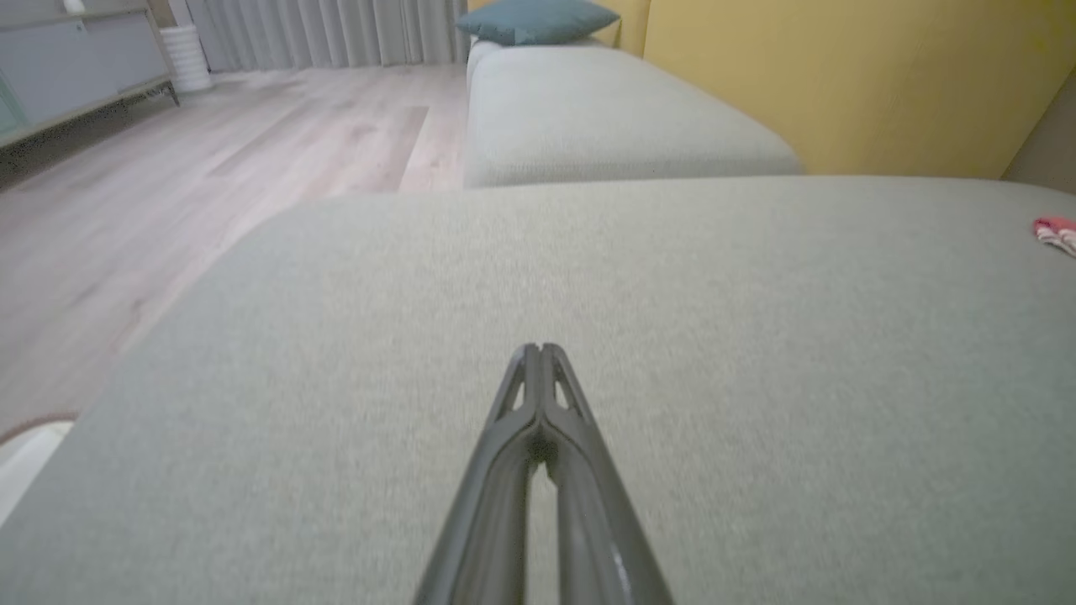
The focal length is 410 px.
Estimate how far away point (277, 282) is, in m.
0.317
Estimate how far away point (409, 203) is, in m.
0.425
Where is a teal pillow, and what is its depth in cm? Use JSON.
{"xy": [509, 22], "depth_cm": 145.0}
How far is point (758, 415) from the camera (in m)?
0.217
